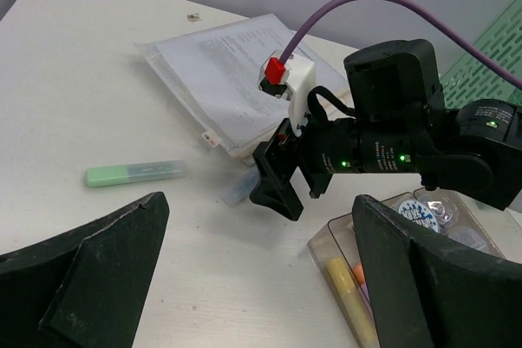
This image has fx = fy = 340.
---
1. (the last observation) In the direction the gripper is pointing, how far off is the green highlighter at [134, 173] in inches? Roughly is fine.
About 7 inches.
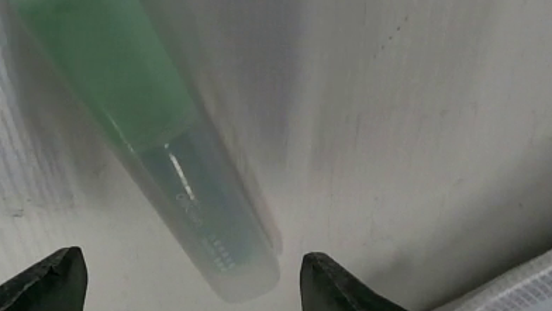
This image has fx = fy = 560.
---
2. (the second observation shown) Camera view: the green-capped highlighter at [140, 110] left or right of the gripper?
Left.
